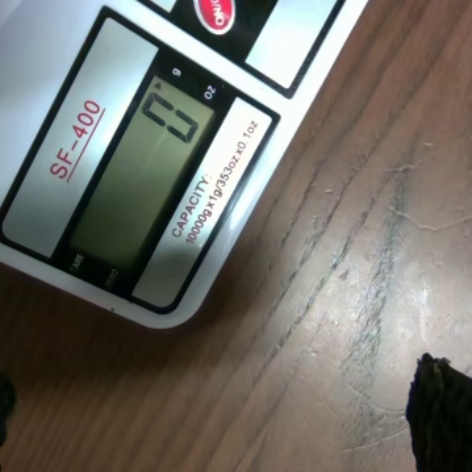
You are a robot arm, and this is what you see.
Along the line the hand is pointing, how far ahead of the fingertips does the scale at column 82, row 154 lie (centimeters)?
Close to 4.3 cm.
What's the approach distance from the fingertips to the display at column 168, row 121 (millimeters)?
50 mm.
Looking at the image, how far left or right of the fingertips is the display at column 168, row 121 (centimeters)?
I'd say 1.2 cm to the left.
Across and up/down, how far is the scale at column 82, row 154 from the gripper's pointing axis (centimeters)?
The gripper should go 3.5 cm to the left and 4.1 cm up.
